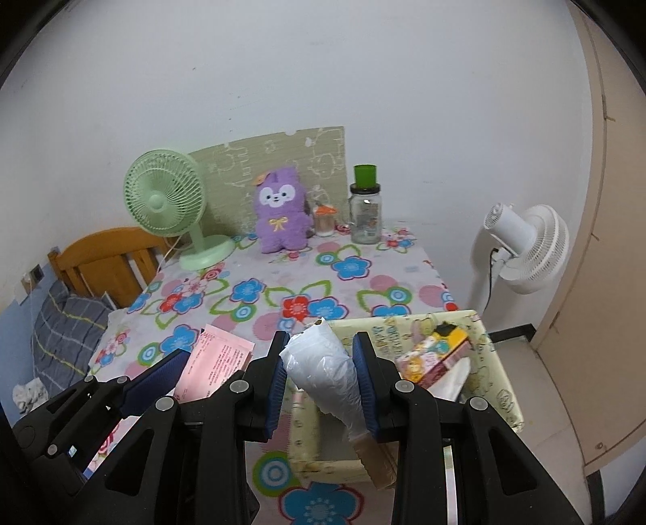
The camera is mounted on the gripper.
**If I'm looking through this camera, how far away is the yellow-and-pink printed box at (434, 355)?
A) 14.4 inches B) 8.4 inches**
B

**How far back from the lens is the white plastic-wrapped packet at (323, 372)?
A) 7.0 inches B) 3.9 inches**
B

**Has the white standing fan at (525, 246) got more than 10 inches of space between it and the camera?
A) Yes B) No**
A

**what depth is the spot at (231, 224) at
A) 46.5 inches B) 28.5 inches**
B

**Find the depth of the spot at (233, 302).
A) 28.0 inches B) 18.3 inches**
B

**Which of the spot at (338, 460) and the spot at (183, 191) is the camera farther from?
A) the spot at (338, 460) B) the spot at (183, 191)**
B

